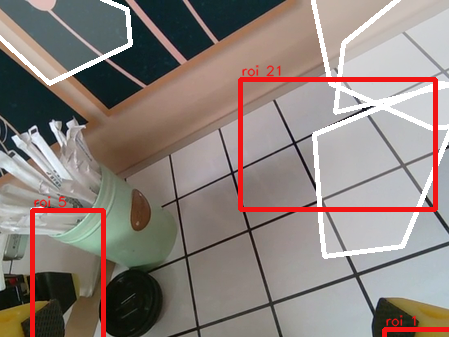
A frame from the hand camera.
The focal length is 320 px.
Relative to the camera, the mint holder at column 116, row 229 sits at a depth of 38.8 cm.
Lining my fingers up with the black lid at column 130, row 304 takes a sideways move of 11.3 cm to the left.
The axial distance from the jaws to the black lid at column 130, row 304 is 26.6 cm.
